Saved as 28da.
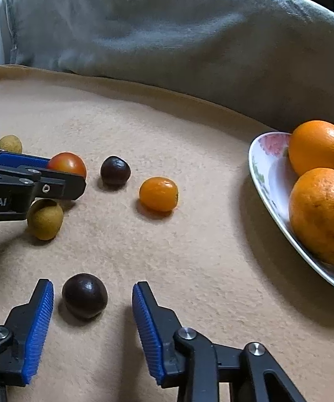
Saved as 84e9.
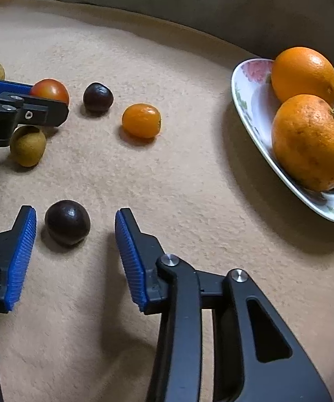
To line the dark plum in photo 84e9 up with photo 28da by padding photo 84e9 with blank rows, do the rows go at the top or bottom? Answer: Top.
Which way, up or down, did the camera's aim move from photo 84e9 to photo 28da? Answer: Up.
